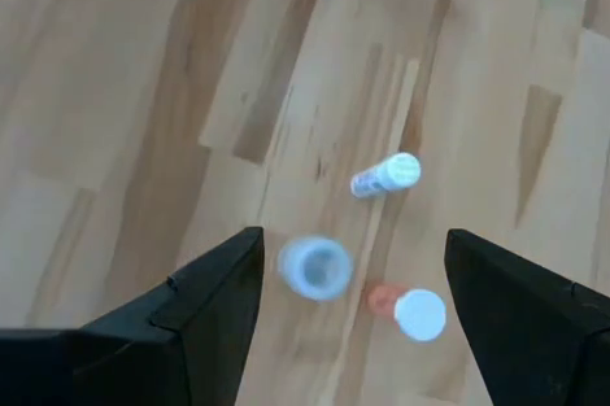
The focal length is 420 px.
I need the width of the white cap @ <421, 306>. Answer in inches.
1.1
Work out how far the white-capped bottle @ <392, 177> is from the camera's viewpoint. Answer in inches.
8.8
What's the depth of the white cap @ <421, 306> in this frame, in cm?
22.4
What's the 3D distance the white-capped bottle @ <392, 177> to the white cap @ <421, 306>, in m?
0.071
